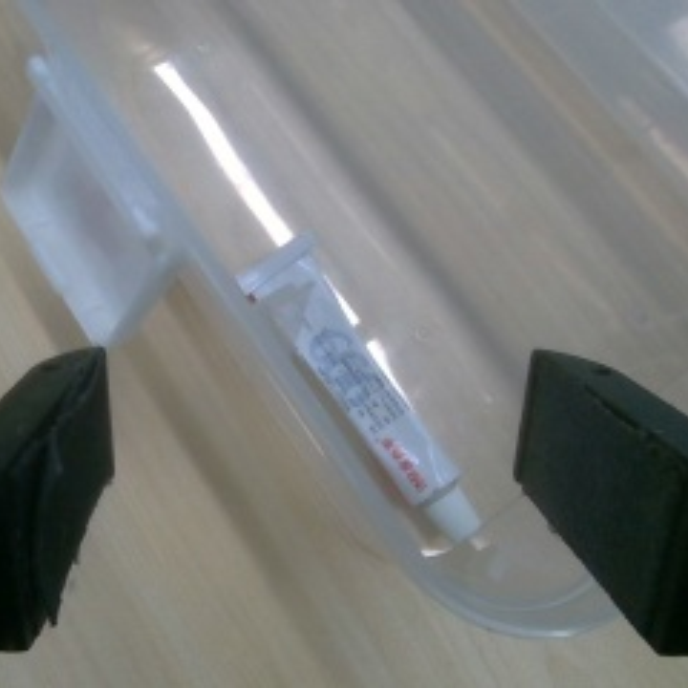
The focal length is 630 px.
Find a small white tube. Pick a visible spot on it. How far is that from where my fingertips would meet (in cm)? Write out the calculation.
Where the fingertips would meet: pixel (306, 380), depth ≈ 11.2 cm
Small white tube: pixel (285, 285), depth ≈ 24.7 cm
Forward = object depth − fingertip depth = 24.7 − 11.2 = 13.5 cm
Right of the fingertips ≈ 0.2 cm
Down from the fingertips ≈ -3.0 cm
Straight-line distance = √(forward² + right² + down²) = √(13.5² + 0.2² + (-3.0)²) = 13.8 cm
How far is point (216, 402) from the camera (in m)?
0.243
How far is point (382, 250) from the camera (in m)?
0.258
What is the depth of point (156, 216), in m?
0.156
